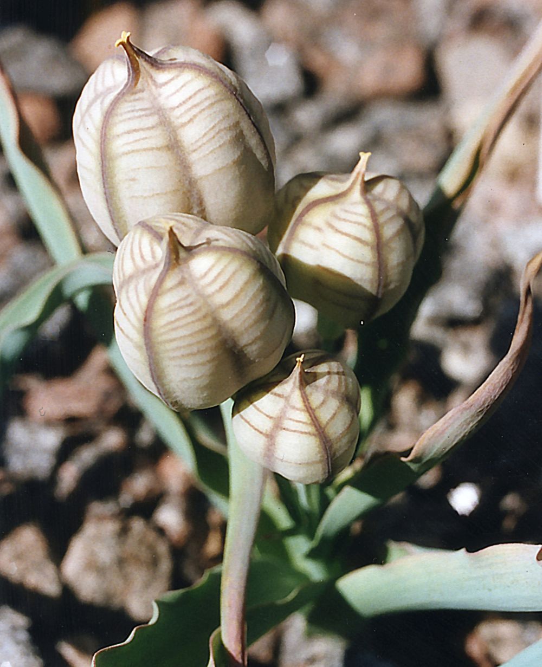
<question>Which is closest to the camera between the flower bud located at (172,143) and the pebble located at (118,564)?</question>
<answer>The flower bud.</answer>
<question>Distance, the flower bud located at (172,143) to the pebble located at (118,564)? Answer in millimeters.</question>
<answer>84 mm.</answer>
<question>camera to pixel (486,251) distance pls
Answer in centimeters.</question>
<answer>21.6 cm.</answer>
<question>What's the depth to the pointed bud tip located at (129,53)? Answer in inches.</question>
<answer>4.8 in.</answer>
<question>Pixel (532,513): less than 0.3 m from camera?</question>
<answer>Yes.</answer>
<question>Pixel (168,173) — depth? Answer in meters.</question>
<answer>0.125 m.</answer>
